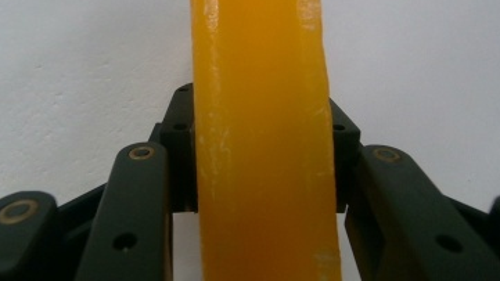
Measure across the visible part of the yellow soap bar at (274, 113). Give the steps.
Physical size ≈ 3.3 cm
Edges: (196, 118), (329, 110)
Size in pixels = √((329 - 196)² + (118 - 110)²) = 133 px
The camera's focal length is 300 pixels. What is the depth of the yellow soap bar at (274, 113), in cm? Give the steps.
Distance from the camera = focal length · physical size / size in pixels = 300 · 3.3 / 133 = 7.4 cm
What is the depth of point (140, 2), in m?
0.133
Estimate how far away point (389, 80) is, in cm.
13.4
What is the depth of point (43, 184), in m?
0.125
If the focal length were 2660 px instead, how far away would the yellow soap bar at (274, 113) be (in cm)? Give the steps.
Distance from the camera = focal length · physical size / size in pixels = 2660 · 3.3 / 133 = 66.0 cm
